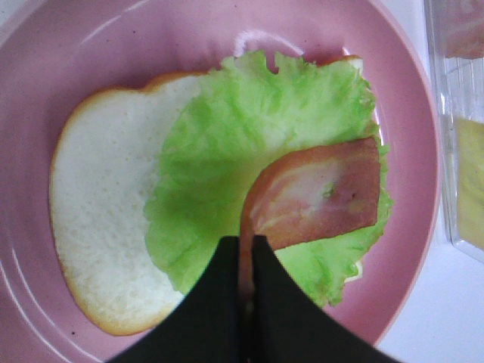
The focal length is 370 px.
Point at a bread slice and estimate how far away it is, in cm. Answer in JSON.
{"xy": [104, 162], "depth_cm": 12.7}
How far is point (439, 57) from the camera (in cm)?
20.8
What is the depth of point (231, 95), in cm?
13.9
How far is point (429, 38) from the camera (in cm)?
20.8
